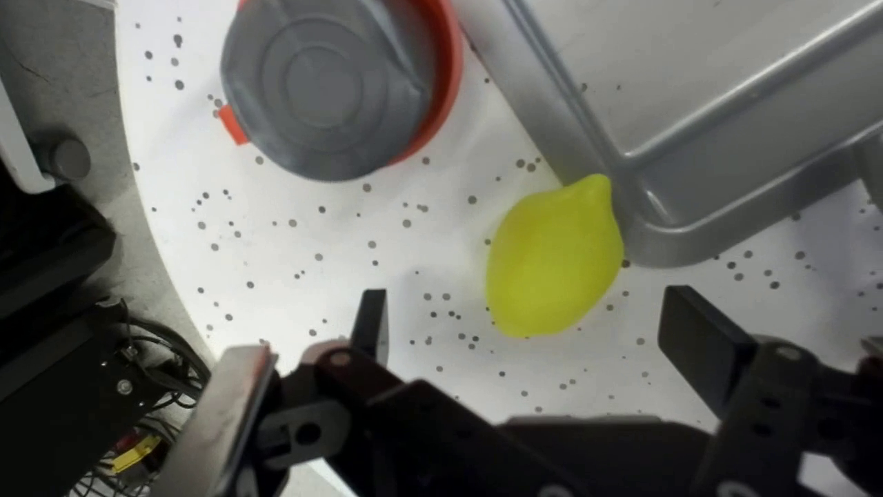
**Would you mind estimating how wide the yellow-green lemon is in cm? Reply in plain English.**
The physical width of the yellow-green lemon comes out to 4.3 cm.

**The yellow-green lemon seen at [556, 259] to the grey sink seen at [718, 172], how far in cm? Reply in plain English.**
Going straight from the yellow-green lemon to the grey sink covers 7.1 cm.

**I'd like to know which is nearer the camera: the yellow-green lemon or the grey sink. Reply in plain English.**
Looking at the yellow-green lemon and the grey sink, the camera sits closer to the yellow-green lemon.

